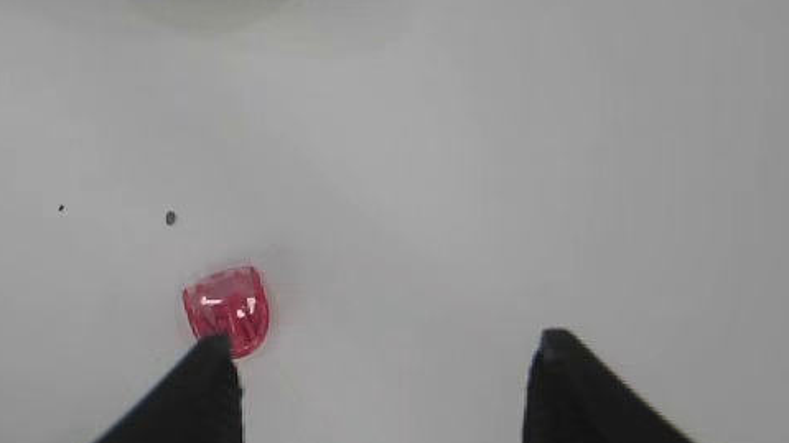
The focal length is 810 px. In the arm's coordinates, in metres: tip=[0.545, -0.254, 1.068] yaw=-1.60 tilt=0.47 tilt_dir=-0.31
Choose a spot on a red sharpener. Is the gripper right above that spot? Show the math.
Red sharpener: pixel (228, 307)
Going straight down, the gripper lands at: (289, 253)
Gap right in the picture ≈ -0.029 m
Gap up in the picture ≈ -0.023 m
Picture right, in the arm's axes = (cos(yaw), sin(yaw)) = (cos(-1.60), sin(-1.60)) = (-0.029, -1.000)
Picture up, in the arm's axes = (-sin(yaw), cos(yaw)) = (1.000, -0.029)
Move = gap right × picture right + gap up × picture up = -0.029 × (-0.029, -1.000) + (-0.023) × (1.000, -0.029) = (-0.022, 0.030) m
Target = tip + move = (0.545, -0.254) + (-0.022, 0.030) = (0.523, -0.224) m
Distance to move = √((-0.022)² + 0.030²) = 0.037 m
Lined up (within 0.02 m)? 0.037 ≥ 0.02, so no
